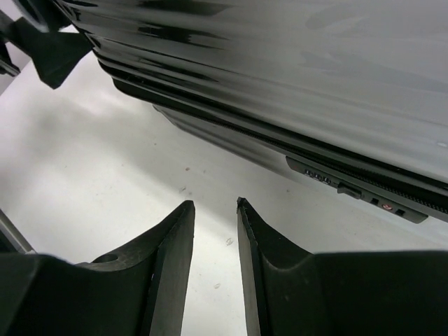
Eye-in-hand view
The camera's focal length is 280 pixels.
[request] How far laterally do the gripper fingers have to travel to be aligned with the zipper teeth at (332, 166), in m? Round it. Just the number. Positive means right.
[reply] 0.07
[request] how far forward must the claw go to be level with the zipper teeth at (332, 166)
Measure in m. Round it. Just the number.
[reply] 0.03
